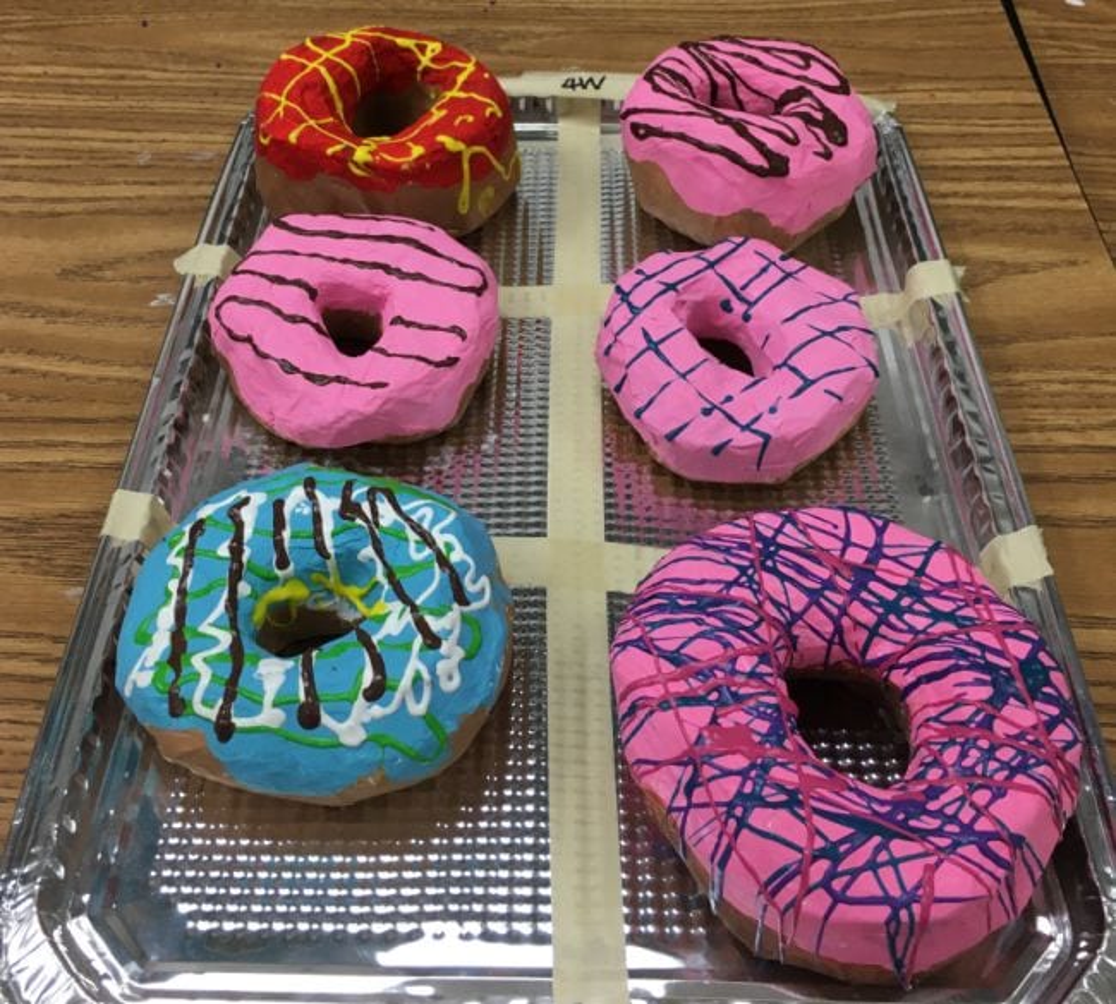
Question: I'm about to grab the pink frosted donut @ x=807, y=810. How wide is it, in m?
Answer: roughly 0.158 m

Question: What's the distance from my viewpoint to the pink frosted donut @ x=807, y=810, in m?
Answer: roughly 0.527 m

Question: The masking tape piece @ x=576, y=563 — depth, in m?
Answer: roughly 0.636 m

